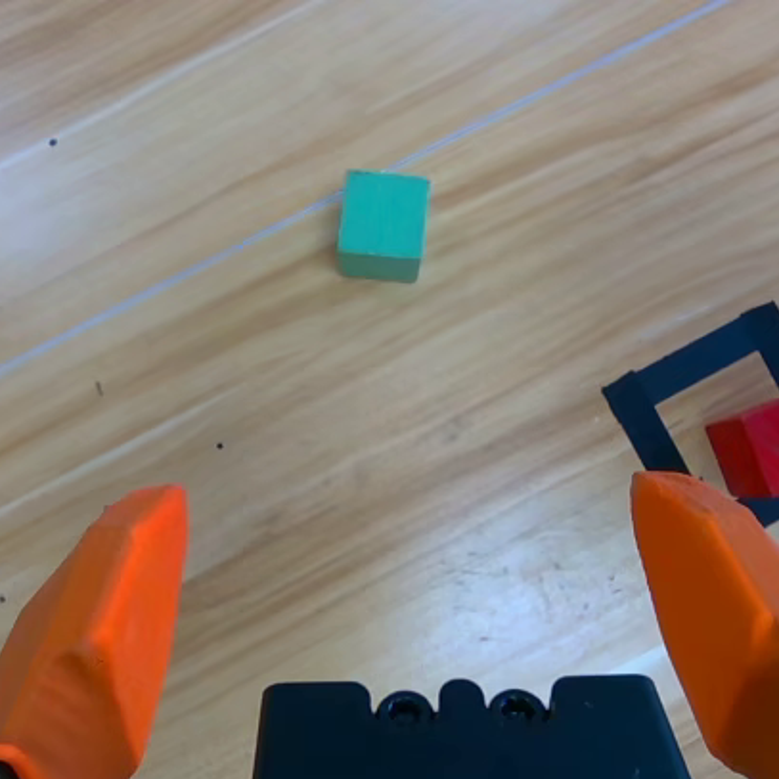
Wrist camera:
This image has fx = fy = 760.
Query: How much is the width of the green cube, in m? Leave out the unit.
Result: 0.039
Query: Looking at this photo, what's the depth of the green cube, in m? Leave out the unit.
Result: 0.353
